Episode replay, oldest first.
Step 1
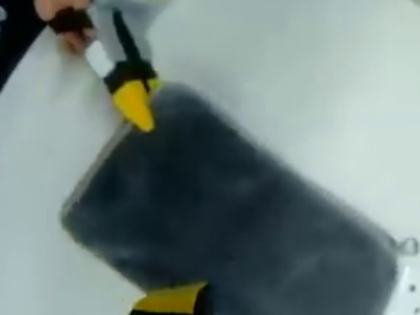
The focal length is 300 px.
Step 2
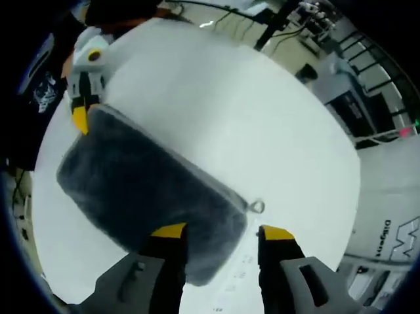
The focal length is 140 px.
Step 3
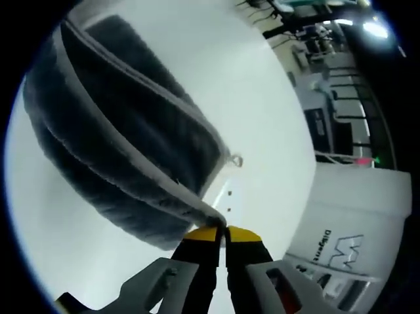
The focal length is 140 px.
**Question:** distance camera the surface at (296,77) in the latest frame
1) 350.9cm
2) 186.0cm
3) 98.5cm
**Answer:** 2

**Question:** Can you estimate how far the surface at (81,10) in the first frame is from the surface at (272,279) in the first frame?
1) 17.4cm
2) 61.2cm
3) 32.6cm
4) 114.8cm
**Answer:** 3

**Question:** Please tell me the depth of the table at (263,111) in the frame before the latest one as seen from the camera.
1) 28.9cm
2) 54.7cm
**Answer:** 1

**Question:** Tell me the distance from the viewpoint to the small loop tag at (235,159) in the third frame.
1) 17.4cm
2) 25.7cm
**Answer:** 2

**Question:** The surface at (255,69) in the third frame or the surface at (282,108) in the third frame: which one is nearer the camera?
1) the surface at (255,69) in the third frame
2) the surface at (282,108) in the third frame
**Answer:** 1

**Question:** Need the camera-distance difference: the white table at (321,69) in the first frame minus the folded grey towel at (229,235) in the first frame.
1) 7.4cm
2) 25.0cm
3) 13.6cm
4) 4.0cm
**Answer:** 1

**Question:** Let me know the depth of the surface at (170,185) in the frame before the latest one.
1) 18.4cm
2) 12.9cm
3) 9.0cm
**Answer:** 1

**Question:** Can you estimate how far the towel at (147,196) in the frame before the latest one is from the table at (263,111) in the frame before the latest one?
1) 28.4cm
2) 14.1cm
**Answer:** 1

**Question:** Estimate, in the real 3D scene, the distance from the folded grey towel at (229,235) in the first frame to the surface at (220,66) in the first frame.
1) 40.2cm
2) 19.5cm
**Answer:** 2

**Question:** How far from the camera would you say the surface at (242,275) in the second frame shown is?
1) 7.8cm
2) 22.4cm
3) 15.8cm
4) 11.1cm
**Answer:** 2

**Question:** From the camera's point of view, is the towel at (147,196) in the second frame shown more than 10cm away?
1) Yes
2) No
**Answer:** 1

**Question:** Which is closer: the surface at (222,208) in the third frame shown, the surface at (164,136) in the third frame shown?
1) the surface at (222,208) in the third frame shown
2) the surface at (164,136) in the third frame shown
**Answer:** 2

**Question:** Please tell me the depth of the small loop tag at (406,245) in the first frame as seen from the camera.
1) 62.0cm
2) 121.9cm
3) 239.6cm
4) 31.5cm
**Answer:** 4

